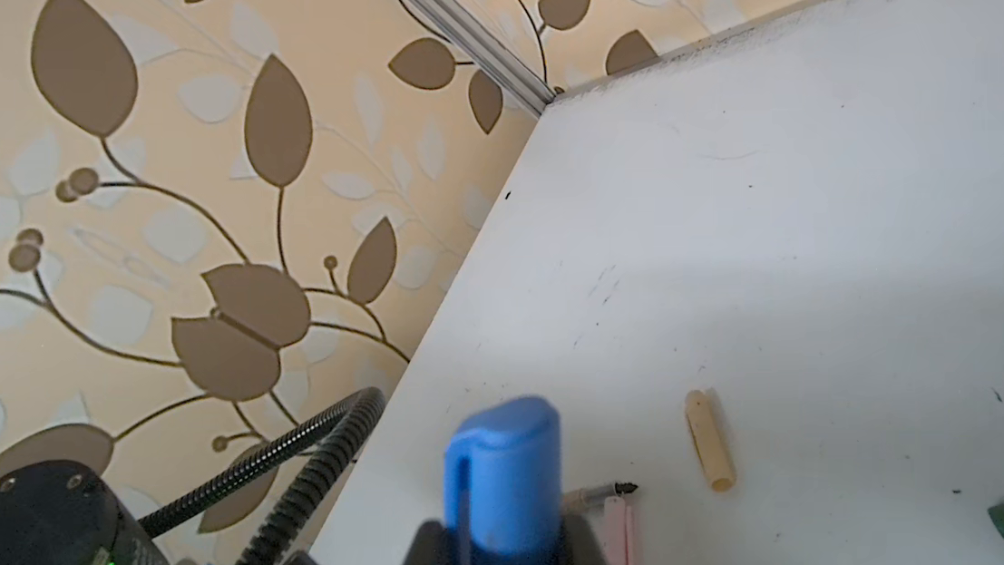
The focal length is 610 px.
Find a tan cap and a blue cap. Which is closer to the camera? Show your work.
Tan cap: pixel (709, 438), depth ≈ 34.8 cm
Blue cap: pixel (505, 476), depth ≈ 8.0 cm
Comparison: 8.0 < 34.8
Closer: blue cap
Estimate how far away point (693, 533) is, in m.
0.334
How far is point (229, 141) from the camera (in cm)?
73.7
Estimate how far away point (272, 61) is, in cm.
76.6
